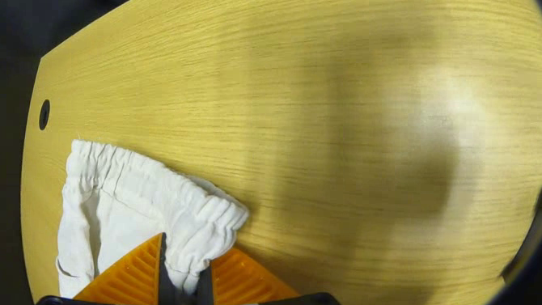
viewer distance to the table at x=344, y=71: 12.4 cm
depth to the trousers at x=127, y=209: 15.6 cm
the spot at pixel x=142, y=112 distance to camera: 18.6 cm
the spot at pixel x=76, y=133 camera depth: 23.1 cm
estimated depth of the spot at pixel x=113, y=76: 21.2 cm
